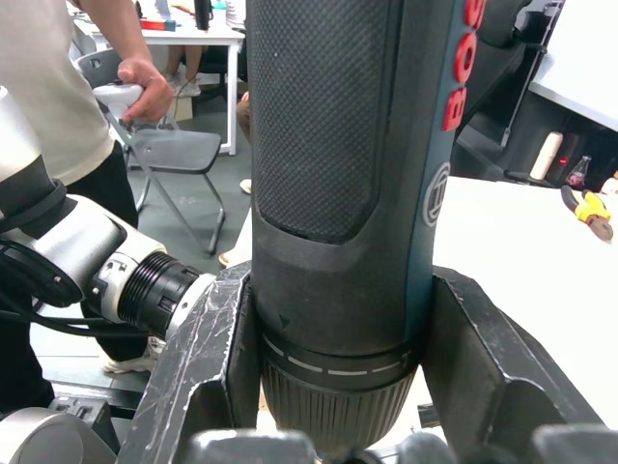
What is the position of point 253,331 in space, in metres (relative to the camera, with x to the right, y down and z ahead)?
(-0.011, 0.020, 0.075)

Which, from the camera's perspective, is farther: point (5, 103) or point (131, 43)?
point (131, 43)

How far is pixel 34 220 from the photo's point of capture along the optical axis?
240 millimetres

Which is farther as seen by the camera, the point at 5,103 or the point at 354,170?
the point at 5,103

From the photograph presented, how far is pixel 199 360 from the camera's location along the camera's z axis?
0.060 metres

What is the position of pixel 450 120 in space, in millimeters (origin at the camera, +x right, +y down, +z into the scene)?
(23, -17, 61)

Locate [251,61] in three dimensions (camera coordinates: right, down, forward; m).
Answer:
(-0.010, -0.028, 0.063)

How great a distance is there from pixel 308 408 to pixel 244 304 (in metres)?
0.027

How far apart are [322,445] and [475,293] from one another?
0.161ft

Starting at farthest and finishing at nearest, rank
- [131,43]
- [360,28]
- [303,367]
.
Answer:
1. [131,43]
2. [303,367]
3. [360,28]

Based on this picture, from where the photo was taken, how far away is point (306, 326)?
0.227 ft

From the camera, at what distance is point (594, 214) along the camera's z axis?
551 mm

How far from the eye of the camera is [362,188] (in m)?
0.059

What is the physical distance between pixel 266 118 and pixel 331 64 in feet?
0.046

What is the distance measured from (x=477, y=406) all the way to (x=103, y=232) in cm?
25.7

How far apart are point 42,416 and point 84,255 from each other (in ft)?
0.691

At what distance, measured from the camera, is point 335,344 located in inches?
2.74

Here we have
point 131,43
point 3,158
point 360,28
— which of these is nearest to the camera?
point 360,28

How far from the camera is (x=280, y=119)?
0.197 ft

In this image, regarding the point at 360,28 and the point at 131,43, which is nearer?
the point at 360,28

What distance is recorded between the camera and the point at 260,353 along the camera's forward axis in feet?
0.270

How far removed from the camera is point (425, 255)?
0.068m

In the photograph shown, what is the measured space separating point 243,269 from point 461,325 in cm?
4.6
